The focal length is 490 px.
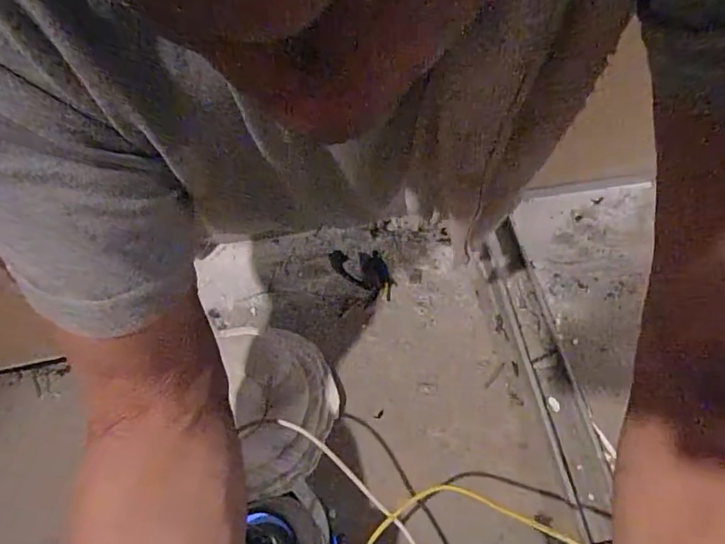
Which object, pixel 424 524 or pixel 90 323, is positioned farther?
pixel 424 524

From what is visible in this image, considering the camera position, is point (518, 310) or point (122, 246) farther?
point (518, 310)

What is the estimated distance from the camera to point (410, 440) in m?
0.503

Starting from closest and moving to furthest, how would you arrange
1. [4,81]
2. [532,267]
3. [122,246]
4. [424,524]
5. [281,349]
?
[4,81] < [122,246] < [424,524] < [281,349] < [532,267]

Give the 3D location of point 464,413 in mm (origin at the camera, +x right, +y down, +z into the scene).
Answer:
(109, 151, 520)

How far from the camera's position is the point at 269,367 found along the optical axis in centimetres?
51.2

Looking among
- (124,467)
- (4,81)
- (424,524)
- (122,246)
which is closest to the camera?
(4,81)

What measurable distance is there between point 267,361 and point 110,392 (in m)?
0.222

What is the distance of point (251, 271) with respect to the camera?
579 mm

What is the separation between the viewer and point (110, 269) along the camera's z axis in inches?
9.09

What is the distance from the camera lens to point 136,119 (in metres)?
0.193

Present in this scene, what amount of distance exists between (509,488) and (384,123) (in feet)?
1.242

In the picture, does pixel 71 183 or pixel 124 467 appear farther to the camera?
pixel 124 467

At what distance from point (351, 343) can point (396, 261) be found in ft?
0.391

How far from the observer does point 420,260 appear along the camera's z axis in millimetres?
597

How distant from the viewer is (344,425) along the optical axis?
499mm

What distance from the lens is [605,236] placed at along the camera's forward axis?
628 mm

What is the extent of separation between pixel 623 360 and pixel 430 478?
0.256 meters

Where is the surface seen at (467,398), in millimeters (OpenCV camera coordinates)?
(114, 137, 527)

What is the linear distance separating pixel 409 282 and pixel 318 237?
4.93 inches

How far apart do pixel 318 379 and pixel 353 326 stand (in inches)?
2.88

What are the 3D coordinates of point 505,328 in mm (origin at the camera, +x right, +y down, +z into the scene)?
(165, 65, 560)

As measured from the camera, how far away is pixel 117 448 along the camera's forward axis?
0.291 metres
